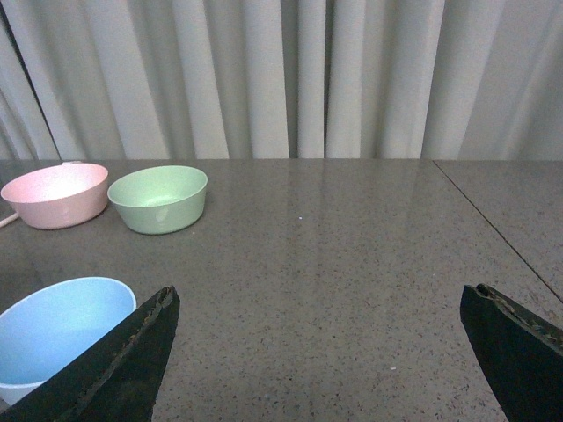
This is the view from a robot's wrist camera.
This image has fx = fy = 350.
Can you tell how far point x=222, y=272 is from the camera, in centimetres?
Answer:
35.0
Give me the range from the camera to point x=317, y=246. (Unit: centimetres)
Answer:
38.9
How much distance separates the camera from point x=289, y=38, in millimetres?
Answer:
534
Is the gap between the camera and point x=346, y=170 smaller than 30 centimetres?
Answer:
No.
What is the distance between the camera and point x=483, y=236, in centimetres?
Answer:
40.5
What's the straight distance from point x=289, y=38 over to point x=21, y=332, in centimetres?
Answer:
50.2
